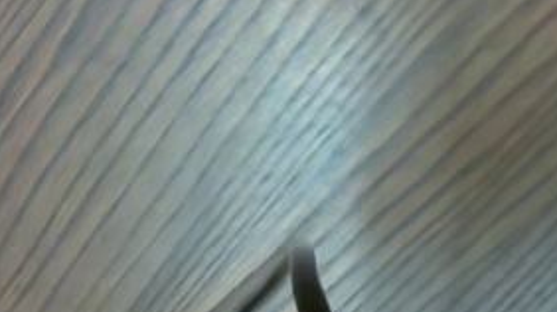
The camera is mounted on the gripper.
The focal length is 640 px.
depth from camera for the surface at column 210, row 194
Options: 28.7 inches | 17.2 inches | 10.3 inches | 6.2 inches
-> 10.3 inches
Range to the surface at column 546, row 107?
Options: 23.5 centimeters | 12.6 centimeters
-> 23.5 centimeters
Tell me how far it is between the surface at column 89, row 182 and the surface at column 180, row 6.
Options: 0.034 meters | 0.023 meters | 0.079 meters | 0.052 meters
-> 0.079 meters
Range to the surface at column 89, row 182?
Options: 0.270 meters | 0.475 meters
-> 0.270 meters
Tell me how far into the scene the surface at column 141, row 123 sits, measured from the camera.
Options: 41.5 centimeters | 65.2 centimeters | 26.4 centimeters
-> 26.4 centimeters
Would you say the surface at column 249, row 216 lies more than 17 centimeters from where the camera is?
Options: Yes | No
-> Yes
